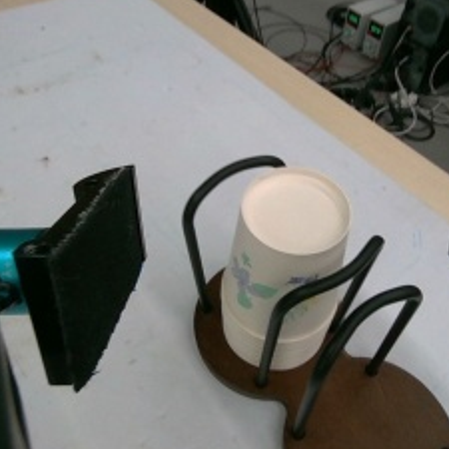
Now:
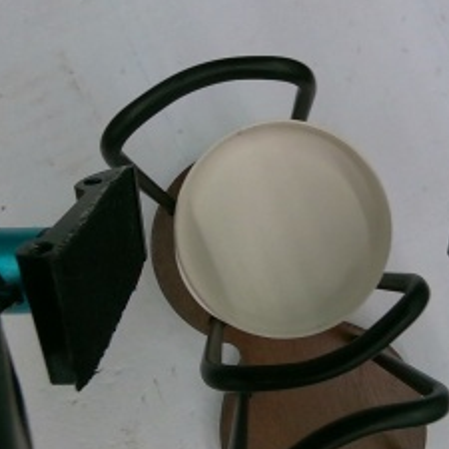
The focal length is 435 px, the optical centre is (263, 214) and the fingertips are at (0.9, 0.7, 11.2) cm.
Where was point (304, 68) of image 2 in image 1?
[277, 159]
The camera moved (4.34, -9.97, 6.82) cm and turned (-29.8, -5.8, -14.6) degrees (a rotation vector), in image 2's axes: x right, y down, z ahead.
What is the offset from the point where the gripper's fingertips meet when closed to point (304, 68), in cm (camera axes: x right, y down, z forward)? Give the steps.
Match in image 1: (277, 159)
Lens distortion: small
Corrected for the turn = (277, 159) rotated by (29.8, 5.8, 14.6) degrees = (382, -99)
Shift in y = -99 - 68 = -167 px
Pixels from centre = -99 - 214 = -313 px
Depth = (focal length · move down - pixels from centre · move ahead) / shift = (435 · (-9.97) - (-313) · 6.82) / (-167) = (-4336.95 - (-2134.66)) / (-167) = -2202.29 / (-167) = 13.2 cm
Right of the camera = (x - centre x) · depth / focal length = (304 - 263) · 13.2 / 435 = 1.2 cm
Down from the camera = (y - centre y) · depth / focal length = (68 - 214) · 13.2 / 435 = -4.4 cm
Offset = (right, down, depth) - fingertips = (1.2, -4.4, 13.2) - (0.9, 0.7, 11.2) = (0.3, -5.1, 2.0) cm
Between the fingers? no
